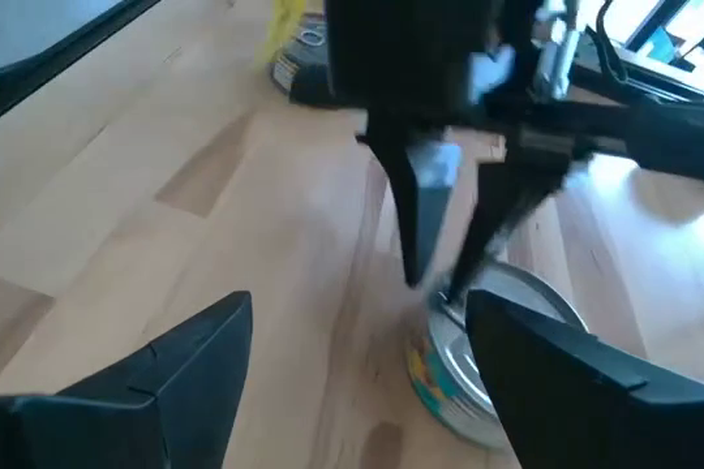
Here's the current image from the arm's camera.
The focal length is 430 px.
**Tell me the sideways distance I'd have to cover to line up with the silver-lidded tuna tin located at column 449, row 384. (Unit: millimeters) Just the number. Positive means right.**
44

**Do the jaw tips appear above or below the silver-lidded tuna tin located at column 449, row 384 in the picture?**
above

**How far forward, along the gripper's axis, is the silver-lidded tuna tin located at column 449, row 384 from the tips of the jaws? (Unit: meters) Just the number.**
0.057

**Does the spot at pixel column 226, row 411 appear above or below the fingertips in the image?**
below

